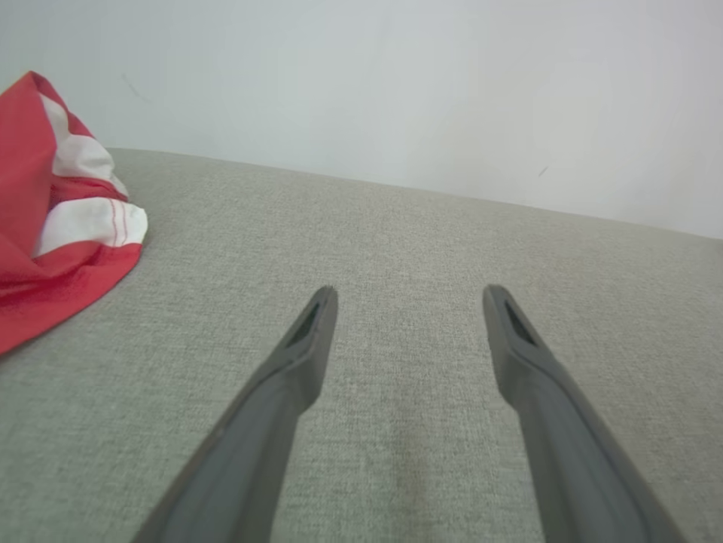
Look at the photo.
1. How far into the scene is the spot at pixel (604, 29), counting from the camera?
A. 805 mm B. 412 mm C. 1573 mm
B
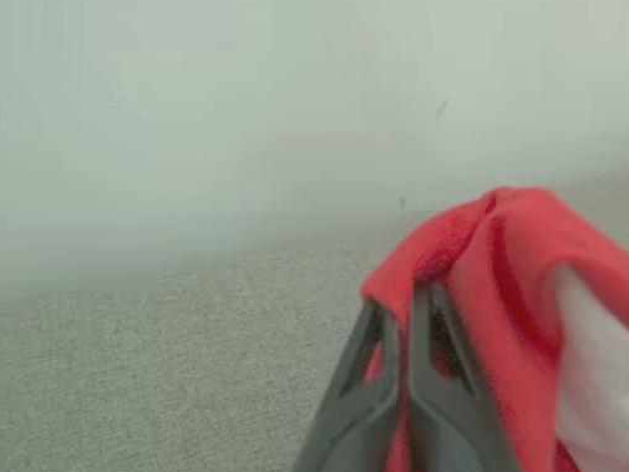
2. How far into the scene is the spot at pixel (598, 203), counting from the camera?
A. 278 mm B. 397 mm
B
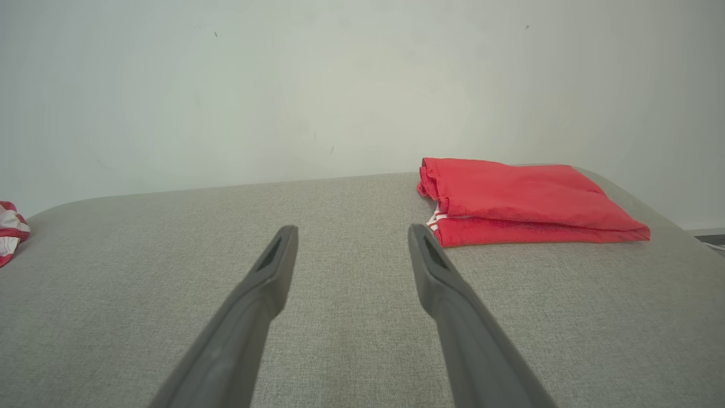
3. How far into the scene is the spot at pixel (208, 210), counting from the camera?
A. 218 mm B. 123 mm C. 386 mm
C
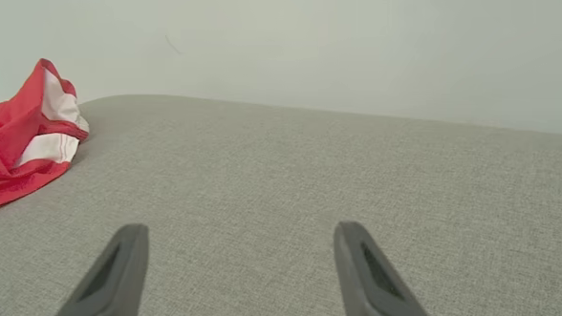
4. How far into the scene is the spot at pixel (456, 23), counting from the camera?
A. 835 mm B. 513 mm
B
